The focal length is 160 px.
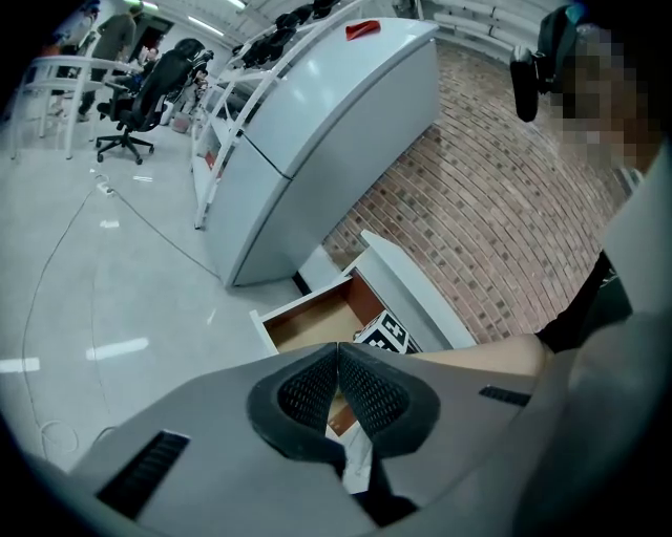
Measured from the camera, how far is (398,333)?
0.234m

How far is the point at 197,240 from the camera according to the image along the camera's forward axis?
864mm

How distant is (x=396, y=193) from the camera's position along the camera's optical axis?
0.904 meters

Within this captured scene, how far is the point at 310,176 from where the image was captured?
57.8 centimetres

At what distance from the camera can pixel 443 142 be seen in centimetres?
72.2

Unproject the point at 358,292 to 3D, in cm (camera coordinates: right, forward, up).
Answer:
(6.5, 48.3, -8.0)

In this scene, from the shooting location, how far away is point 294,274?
1.266 m

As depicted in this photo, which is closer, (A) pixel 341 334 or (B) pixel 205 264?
(A) pixel 341 334

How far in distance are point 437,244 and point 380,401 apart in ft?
3.123

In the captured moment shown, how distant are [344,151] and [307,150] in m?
0.181

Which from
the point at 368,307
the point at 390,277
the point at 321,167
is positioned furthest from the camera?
the point at 321,167

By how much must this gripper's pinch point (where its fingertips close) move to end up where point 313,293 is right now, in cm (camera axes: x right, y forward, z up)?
(-7.1, 29.6, -1.7)

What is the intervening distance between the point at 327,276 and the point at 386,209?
24.08 inches

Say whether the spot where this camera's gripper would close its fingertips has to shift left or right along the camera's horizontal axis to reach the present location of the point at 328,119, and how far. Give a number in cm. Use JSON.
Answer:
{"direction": "left", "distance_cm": 3.9}

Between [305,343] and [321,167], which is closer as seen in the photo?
[305,343]

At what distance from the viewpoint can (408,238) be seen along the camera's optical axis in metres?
0.892

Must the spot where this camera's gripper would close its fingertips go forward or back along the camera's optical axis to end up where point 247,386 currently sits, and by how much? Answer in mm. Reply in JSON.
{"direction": "back", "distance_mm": 57}

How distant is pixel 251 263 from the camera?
78.5 cm

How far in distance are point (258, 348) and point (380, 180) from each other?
1.237 meters

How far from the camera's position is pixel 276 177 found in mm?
502

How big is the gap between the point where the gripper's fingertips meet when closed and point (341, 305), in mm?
429

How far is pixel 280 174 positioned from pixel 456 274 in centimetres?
98.1

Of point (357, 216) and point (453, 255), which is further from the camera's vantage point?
point (357, 216)

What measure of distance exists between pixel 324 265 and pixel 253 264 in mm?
496

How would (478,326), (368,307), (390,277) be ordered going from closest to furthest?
1. (390,277)
2. (368,307)
3. (478,326)

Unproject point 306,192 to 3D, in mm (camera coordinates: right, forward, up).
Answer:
(-135, 638, 318)

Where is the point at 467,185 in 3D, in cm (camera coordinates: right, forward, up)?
(74.2, 69.5, 46.4)
